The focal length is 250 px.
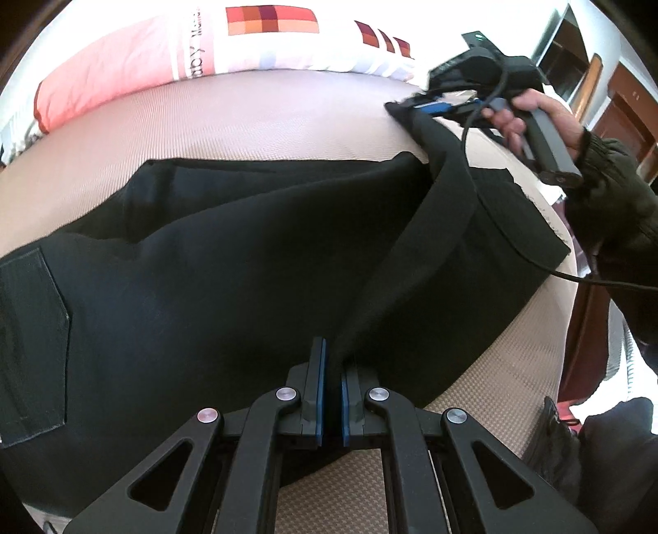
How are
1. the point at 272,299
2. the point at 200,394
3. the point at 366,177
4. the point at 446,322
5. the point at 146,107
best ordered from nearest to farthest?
the point at 200,394, the point at 272,299, the point at 446,322, the point at 366,177, the point at 146,107

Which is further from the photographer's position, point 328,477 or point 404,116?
point 404,116

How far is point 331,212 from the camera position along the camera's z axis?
16.0 cm

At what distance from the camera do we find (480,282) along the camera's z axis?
179 millimetres

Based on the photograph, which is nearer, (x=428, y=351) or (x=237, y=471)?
(x=237, y=471)

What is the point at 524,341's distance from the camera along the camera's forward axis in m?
0.170

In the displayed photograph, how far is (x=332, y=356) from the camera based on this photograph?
0.106m

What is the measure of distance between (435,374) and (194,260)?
155 millimetres

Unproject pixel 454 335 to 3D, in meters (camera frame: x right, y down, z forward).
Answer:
(0.084, 0.039, 0.151)

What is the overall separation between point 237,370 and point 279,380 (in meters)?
0.021

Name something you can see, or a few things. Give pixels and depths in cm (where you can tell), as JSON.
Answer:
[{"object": "beige mattress", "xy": [246, 118], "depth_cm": 24.3}, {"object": "cable", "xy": [580, 280]}]

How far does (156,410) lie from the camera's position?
9.1 centimetres

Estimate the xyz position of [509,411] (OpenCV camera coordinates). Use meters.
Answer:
(0.136, 0.101, 0.134)

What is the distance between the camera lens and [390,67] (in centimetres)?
44.6

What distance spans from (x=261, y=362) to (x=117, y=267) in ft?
0.348

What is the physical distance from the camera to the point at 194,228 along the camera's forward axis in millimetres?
128

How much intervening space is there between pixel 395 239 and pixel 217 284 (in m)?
0.122

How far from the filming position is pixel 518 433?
0.411 feet
